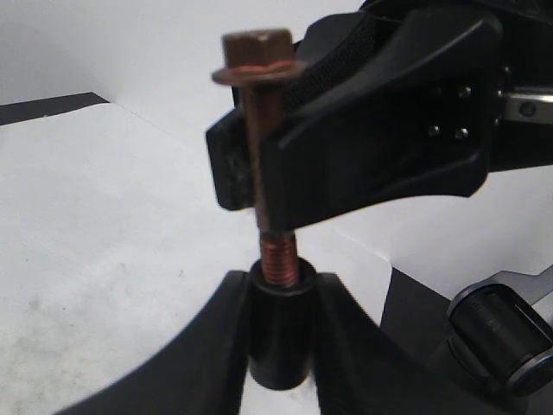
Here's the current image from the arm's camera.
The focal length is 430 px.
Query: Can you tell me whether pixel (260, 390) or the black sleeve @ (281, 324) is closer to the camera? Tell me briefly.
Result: Of pixel (260, 390) and the black sleeve @ (281, 324), the camera is closer to the black sleeve @ (281, 324).
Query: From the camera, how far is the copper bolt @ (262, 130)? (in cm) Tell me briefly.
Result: From where the picture was taken, the copper bolt @ (262, 130) is about 8.9 cm away.
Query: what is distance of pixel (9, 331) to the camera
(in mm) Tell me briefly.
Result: In this image, the depth of pixel (9, 331) is roughly 361 mm.
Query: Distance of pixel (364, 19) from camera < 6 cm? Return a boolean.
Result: false
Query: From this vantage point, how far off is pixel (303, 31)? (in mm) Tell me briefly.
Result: Pixel (303, 31) appears at a camera distance of 657 mm.
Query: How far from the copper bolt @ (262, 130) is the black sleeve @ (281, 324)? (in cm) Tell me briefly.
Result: A string stretched from the black sleeve @ (281, 324) to the copper bolt @ (262, 130) would measure 4.8 cm.
